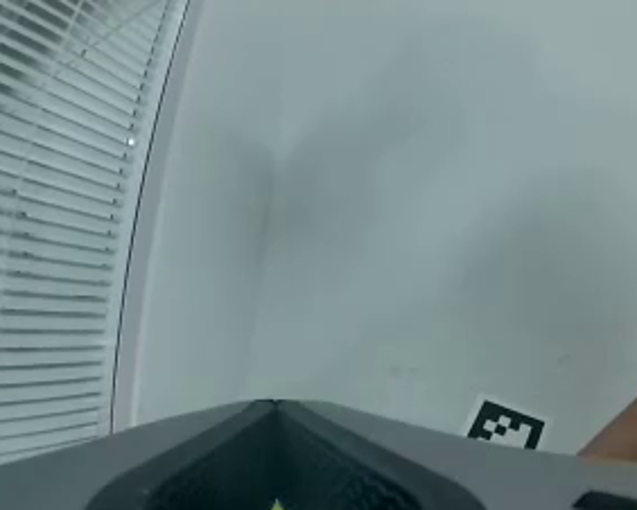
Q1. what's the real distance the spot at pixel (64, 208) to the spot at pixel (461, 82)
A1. ~66.7 centimeters

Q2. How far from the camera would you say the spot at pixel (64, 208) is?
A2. ~35.8 centimeters

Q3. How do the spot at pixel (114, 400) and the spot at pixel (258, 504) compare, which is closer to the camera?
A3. The spot at pixel (258, 504)

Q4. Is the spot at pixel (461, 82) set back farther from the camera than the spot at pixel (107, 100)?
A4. Yep

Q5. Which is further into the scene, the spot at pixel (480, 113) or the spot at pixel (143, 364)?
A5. The spot at pixel (480, 113)

